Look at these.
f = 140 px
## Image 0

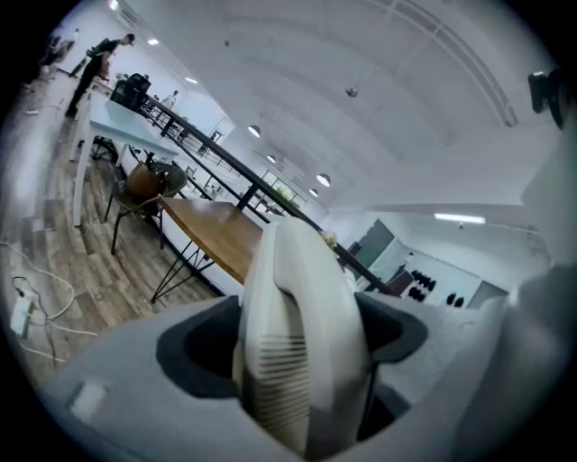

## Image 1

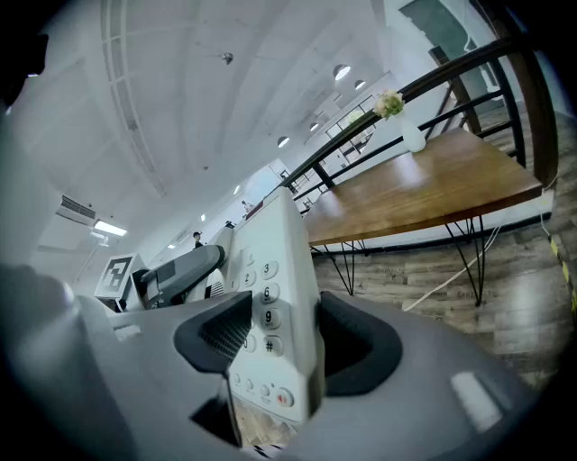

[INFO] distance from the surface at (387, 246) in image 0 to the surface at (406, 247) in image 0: 74 cm
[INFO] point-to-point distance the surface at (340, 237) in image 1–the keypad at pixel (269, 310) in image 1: 60 cm
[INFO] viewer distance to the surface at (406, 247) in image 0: 413 cm
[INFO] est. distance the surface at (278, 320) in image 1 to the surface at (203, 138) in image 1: 583 cm
